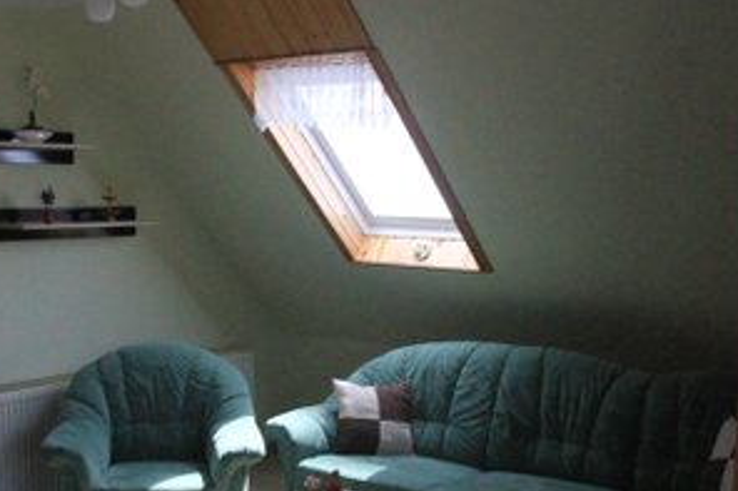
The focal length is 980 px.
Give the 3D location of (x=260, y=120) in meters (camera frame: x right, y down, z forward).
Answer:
(-0.49, -0.55, 4.48)

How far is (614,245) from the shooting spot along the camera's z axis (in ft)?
14.1

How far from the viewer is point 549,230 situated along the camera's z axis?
4.37 metres

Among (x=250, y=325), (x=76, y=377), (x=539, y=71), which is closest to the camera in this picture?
(x=539, y=71)

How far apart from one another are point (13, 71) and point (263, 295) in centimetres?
196

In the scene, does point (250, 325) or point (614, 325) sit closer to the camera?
point (614, 325)

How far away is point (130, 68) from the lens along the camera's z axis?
4756mm

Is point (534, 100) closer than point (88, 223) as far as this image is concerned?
Yes

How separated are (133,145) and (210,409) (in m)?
1.49

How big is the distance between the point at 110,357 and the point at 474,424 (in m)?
1.73

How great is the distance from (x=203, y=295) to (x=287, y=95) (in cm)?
166

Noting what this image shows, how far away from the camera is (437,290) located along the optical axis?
5.06m

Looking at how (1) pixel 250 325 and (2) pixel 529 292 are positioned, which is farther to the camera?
(1) pixel 250 325

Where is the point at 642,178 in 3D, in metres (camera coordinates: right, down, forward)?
(1.07, -0.26, 3.93)

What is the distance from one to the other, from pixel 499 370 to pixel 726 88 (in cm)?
174

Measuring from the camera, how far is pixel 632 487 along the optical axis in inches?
164

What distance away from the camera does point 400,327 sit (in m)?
5.46

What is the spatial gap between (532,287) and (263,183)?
1436 mm

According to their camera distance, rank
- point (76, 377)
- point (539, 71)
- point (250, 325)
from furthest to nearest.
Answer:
point (250, 325) > point (76, 377) > point (539, 71)

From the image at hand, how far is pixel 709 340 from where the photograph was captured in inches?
178

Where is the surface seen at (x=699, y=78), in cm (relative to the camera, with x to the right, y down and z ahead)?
(113, -57, 348)

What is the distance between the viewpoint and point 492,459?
14.8 ft

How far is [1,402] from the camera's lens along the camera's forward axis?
14.2ft
